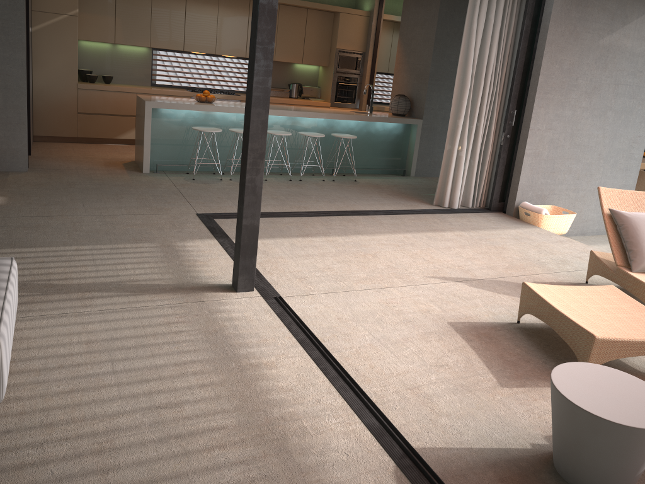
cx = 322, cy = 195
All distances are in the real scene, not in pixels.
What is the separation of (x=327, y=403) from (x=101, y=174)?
4982 millimetres

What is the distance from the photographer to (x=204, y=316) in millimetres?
3394

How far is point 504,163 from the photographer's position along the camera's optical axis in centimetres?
690

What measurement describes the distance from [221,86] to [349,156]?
9.98ft

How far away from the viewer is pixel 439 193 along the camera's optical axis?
6949mm

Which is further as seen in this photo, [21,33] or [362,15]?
[362,15]

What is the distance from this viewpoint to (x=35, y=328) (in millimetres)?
3043

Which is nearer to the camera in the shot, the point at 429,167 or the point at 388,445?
the point at 388,445

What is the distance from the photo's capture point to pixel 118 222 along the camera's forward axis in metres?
4.97

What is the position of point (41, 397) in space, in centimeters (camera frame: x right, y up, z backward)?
(-124, -90, -247)

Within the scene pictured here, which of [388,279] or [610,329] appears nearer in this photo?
[610,329]

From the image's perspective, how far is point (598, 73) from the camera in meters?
6.92

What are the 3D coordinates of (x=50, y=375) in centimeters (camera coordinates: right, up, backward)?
(-129, -85, -264)

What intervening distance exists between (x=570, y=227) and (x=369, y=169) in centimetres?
296

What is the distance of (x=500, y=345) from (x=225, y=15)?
739 cm

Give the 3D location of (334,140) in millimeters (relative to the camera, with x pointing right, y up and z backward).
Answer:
(172, 811, -8208)

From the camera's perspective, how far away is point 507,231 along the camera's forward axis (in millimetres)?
6190

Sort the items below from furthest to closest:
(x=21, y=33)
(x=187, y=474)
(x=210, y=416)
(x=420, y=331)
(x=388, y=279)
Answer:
(x=21, y=33)
(x=388, y=279)
(x=420, y=331)
(x=210, y=416)
(x=187, y=474)

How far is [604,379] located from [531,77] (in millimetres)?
4921

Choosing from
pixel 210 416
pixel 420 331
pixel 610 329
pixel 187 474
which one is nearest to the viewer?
pixel 187 474

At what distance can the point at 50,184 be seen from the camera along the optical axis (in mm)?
5998

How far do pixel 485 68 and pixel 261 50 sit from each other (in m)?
4.01

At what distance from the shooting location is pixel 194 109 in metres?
7.07
